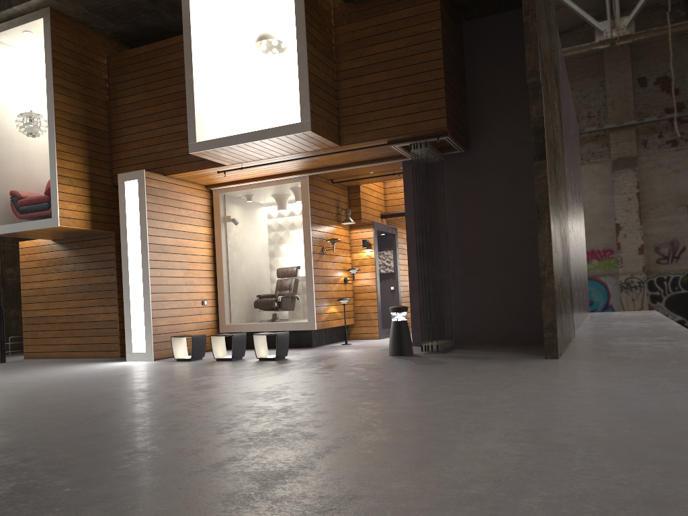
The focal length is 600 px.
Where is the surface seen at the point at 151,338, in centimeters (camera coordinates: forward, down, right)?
(954, 81, -308)

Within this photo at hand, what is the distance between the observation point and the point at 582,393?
15.1 ft

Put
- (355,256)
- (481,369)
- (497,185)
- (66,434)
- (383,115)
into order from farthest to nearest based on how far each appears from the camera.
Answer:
(355,256) → (497,185) → (383,115) → (481,369) → (66,434)

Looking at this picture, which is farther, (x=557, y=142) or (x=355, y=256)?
(x=355, y=256)

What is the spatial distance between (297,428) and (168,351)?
651cm

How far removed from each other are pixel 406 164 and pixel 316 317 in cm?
301

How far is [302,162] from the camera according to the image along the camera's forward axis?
31.6ft

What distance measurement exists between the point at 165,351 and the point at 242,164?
330 centimetres

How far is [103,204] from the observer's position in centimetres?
1029

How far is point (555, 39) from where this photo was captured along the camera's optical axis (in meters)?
9.62

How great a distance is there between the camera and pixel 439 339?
27.6 feet

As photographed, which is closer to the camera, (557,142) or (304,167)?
(557,142)

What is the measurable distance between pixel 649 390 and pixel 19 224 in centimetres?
948

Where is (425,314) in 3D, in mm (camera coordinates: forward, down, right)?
(8490, 385, 1165)

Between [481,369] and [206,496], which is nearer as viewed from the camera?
[206,496]

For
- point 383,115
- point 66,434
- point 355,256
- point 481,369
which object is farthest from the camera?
point 355,256

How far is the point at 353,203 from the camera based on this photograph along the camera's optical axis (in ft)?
38.9

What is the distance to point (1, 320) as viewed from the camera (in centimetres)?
1078

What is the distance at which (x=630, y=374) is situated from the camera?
5440 mm

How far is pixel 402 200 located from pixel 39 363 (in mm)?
7722

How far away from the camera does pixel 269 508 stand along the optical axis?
94.3 inches

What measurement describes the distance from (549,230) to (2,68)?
9.49 metres

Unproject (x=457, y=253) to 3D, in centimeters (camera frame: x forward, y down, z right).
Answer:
(941, -54, 180)
